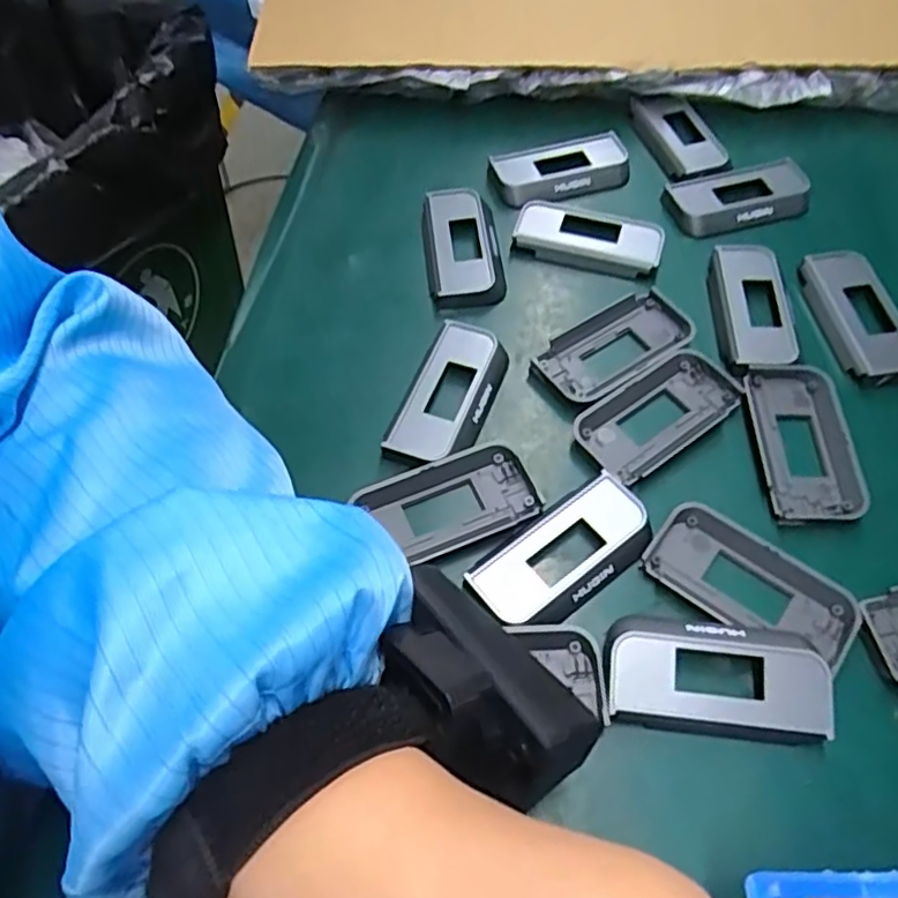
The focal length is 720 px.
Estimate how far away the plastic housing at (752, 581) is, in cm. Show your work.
Opposite edges: (659, 530), (851, 645)
Physical size ≈ 8.4 cm
Size in the image = √((851 − 659)² + (645 − 530)²) = 224 px
Distance from the camera = focal length × physical size ÷ size in the image = 720 × 8.4 ÷ 224 = 27.0 cm
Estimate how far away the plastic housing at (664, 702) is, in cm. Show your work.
Opposite edges: (605, 667), (833, 692)
Physical size ≈ 8.0 cm
Size in the image = √((833 − 605)² + (692 − 667)²) = 229 px
Distance from the camera = focal length × physical size ÷ size in the image = 720 × 8.0 ÷ 229 = 25.2 cm
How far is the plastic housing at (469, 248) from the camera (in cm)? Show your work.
Opposite edges: (455, 189), (470, 307)
Physical size ≈ 6.0 cm
Size in the image = √((470 − 455)² + (307 − 189)²) = 119 px
Distance from the camera = focal length × physical size ÷ size in the image = 720 × 6.0 ÷ 119 = 36.3 cm
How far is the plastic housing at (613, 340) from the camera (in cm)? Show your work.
Opposite edges: (551, 384), (675, 306)
Physical size ≈ 6.8 cm
Size in the image = √((675 − 551)² + (384 − 306)²) = 146 px
Distance from the camera = focal length × physical size ÷ size in the image = 720 × 6.8 ÷ 146 = 33.5 cm
